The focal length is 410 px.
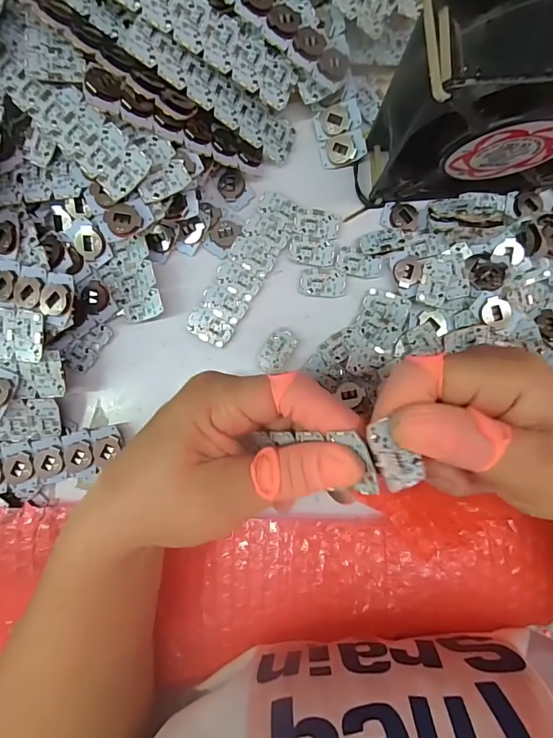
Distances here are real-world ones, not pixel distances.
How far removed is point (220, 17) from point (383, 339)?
8.31 inches

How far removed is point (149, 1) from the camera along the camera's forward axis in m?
0.224

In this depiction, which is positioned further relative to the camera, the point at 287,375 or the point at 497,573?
the point at 497,573

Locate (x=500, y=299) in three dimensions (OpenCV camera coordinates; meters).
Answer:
(0.140, -0.043, 0.258)

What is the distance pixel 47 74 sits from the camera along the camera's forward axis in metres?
0.220

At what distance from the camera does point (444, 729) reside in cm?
17.4

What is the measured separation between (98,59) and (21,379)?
184 mm

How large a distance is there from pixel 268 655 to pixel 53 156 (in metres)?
0.307

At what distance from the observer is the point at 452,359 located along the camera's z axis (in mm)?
167

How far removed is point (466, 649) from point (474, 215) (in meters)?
0.245

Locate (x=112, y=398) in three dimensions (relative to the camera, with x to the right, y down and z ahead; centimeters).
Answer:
(-11.1, 2.0, 27.9)

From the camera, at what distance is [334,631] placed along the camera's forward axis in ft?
0.826

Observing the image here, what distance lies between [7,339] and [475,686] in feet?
0.983

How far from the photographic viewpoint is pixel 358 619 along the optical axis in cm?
25.2

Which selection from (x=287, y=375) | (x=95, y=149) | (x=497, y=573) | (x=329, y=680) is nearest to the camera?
(x=287, y=375)

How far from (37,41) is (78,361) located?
0.180 m

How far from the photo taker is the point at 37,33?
22.6cm

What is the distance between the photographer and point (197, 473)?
0.571 feet

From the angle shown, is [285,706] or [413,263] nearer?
[285,706]

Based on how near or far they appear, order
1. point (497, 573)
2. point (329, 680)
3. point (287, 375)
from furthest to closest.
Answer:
point (497, 573) > point (329, 680) > point (287, 375)

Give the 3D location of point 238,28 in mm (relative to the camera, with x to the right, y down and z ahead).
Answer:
(-22, -197, 239)

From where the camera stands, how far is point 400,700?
184mm
